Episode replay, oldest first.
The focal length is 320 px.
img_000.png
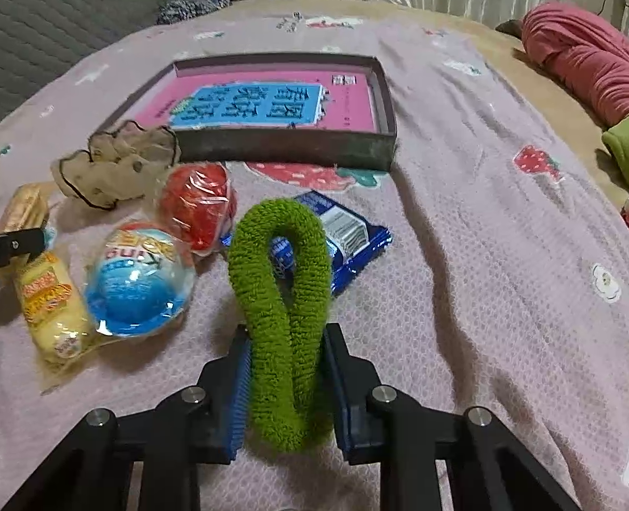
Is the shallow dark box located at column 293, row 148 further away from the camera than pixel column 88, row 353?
Yes
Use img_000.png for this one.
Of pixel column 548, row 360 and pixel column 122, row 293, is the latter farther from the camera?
No
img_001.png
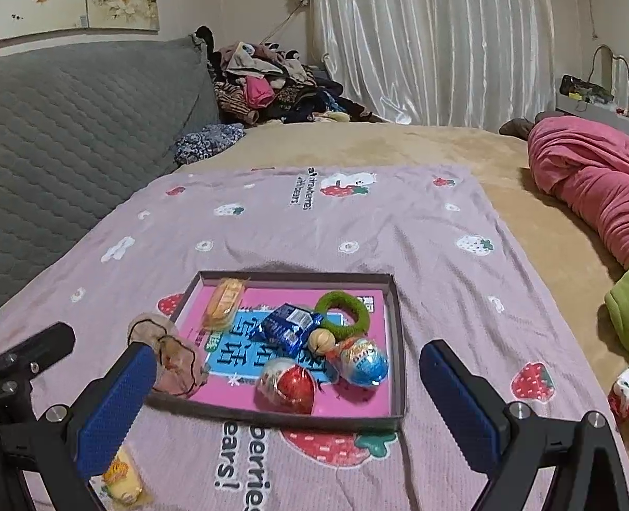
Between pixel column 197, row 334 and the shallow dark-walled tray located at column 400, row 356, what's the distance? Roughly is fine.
27 centimeters
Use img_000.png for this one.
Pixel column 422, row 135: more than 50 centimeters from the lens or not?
No
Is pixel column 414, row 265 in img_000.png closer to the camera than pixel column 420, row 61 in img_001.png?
Yes
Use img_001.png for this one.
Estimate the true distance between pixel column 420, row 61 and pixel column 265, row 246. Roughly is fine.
226 centimeters
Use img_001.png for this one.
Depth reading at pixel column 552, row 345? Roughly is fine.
34 centimeters
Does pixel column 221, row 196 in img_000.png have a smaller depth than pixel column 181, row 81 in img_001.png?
Yes
